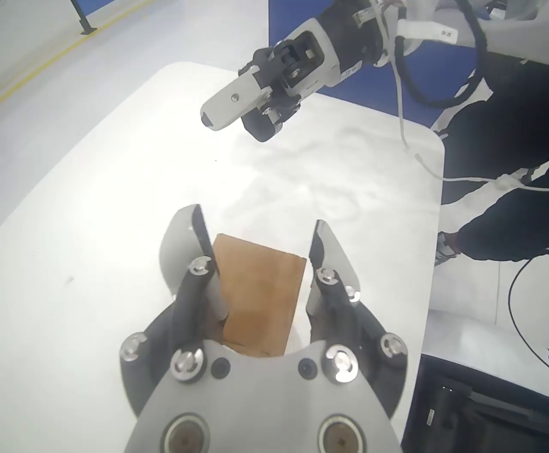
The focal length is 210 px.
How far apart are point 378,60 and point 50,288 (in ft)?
1.460

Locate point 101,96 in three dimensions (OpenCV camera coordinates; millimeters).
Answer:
(-1309, -1023, 1519)

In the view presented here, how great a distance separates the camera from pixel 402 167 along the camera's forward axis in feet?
1.038

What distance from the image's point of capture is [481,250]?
659 millimetres

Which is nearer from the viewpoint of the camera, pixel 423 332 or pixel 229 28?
pixel 423 332

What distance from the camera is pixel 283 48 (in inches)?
5.40

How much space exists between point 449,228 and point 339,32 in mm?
1227

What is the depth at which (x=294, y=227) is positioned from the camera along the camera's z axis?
0.903 ft

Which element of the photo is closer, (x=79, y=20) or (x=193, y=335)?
(x=193, y=335)

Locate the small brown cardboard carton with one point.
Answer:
[258,295]

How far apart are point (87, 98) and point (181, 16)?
4.685ft

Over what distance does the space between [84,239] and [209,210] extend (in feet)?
0.592

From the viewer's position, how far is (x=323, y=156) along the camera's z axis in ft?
1.070

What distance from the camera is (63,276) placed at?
25.3cm

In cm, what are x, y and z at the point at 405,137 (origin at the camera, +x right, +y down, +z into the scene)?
(23.9, -15.4, 34.4)

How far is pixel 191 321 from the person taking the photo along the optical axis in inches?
2.84

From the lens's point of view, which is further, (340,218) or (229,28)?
(229,28)

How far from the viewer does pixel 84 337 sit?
22.4 centimetres
